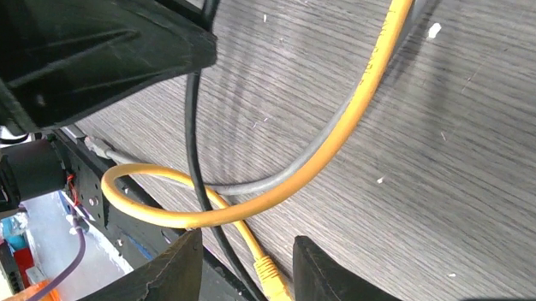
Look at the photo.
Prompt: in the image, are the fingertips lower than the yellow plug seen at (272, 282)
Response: no

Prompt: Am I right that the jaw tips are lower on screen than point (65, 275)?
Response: no

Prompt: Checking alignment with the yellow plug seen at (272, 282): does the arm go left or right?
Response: right

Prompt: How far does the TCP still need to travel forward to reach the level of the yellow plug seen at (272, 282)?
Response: 23 mm

